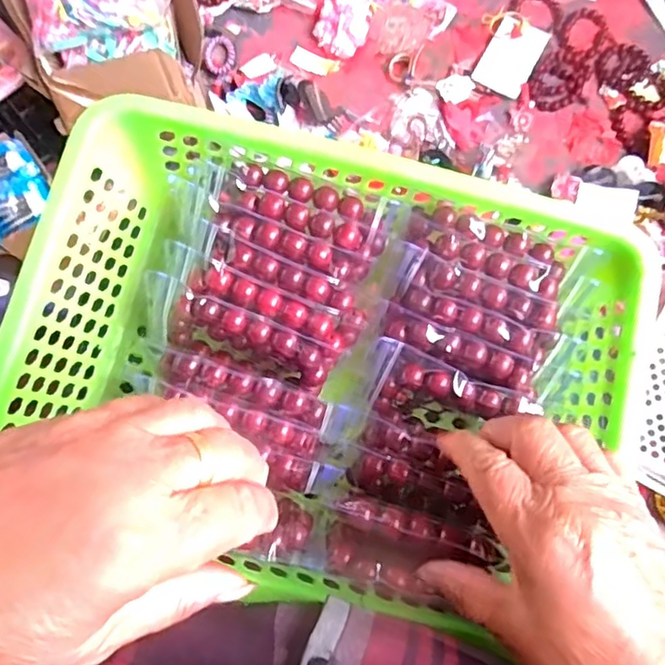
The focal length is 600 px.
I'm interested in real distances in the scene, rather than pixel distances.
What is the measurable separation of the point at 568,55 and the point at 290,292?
869mm

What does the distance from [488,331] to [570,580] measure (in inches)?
5.50

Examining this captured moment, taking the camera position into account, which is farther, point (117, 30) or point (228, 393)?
point (117, 30)

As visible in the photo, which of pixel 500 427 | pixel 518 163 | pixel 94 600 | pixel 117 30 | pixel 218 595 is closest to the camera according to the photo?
pixel 94 600

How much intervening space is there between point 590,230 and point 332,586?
0.775ft

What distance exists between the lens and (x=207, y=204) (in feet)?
1.060

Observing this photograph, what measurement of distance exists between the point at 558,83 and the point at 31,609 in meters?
1.014

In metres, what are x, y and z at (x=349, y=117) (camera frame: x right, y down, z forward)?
(0.027, -0.333, 0.916)

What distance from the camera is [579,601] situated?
0.218 metres

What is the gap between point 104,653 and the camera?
19.0 cm

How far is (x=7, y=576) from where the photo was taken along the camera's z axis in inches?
6.70

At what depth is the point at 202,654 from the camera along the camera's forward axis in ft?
0.740

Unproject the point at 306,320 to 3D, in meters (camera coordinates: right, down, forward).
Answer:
(-0.014, -0.007, 0.322)

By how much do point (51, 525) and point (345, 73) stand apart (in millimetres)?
887

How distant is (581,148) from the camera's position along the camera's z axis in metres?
0.923

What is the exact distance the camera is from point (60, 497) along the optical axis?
179 mm

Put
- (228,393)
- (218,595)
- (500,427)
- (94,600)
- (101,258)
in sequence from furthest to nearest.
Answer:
(101,258) → (228,393) → (500,427) → (218,595) → (94,600)

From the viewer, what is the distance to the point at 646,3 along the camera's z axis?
1.000m

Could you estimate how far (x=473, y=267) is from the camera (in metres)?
0.331

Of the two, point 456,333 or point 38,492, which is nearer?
point 38,492

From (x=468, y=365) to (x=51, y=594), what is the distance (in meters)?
0.226

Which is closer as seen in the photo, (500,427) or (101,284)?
(500,427)

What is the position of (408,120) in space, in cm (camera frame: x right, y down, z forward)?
(11.4, -31.7, 88.3)
